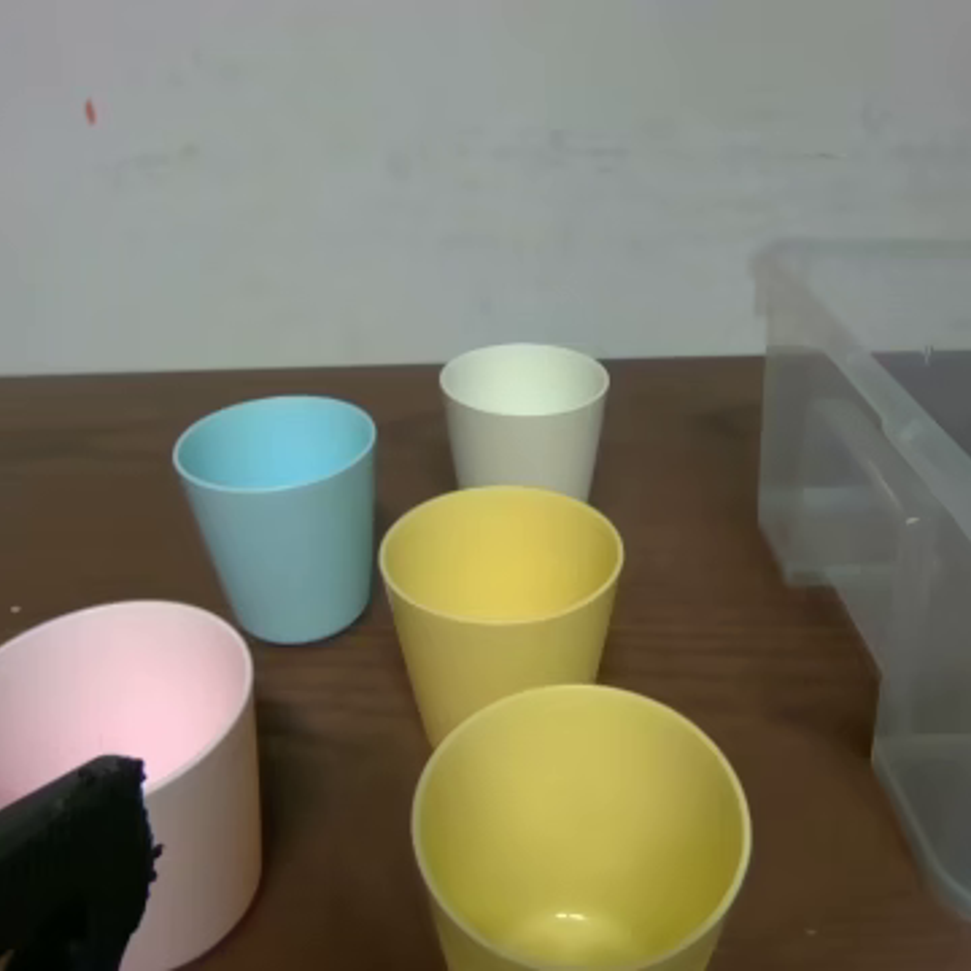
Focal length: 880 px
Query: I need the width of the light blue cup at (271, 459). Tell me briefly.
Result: Best guess: 2.6 inches.
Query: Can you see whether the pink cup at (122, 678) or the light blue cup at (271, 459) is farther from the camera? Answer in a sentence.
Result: That would be the light blue cup.
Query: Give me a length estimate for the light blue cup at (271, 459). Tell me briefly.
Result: 3.9 inches or so.
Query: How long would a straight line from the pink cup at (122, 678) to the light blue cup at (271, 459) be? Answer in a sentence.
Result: I get 4.9 inches.
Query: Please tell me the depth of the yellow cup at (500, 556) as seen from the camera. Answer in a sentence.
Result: The camera is 12.5 inches from the yellow cup at (500, 556).
